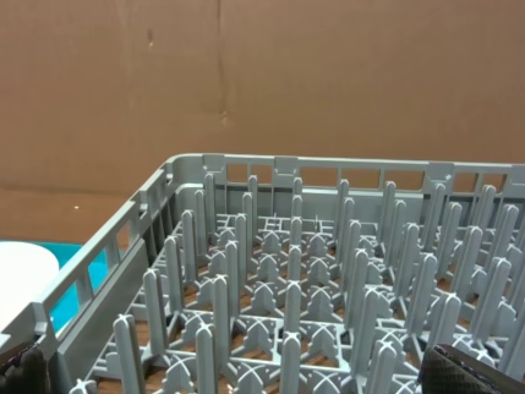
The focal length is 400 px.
the grey dish rack at pixel x=337, y=305 depth along approach from the fingertips = 24.4 centimetres
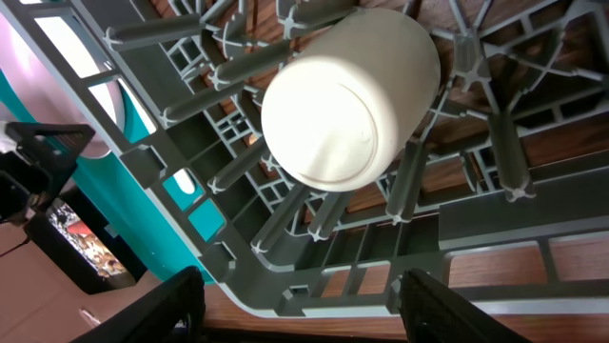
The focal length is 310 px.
the rack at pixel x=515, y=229 depth along approach from the fingertips = 7.2 centimetres
